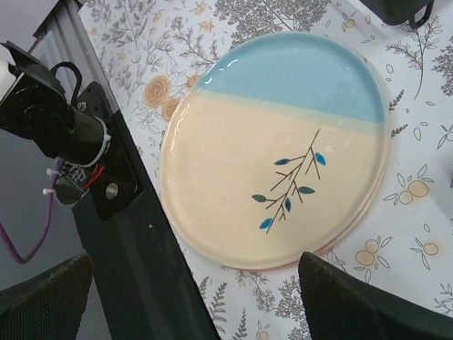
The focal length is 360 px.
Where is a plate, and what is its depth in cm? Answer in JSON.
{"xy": [276, 141], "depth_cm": 30.1}
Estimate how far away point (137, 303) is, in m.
0.377
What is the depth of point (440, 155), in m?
0.247
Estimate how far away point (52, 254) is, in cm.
47.7
